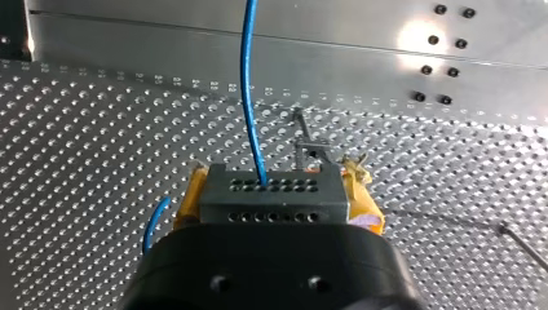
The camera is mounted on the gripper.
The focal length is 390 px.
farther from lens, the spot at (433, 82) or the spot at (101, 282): spot at (101, 282)
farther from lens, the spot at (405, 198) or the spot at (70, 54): spot at (405, 198)
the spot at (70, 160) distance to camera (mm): 476
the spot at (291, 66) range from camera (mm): 438
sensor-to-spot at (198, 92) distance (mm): 447
